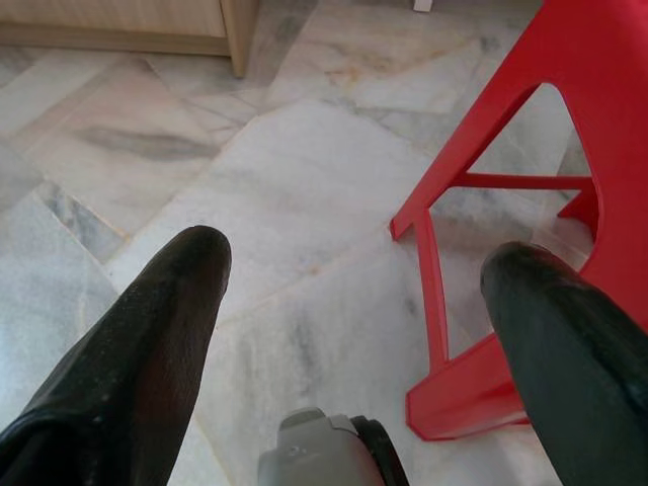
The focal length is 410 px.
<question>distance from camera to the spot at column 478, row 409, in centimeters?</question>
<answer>38.2</answer>
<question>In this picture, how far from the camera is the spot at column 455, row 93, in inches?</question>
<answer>32.1</answer>
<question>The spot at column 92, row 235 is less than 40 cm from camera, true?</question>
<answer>nope</answer>
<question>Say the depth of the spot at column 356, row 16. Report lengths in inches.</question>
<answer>35.6</answer>
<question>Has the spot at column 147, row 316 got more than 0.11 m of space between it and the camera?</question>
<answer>nope</answer>
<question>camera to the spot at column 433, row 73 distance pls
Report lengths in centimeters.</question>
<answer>83.7</answer>
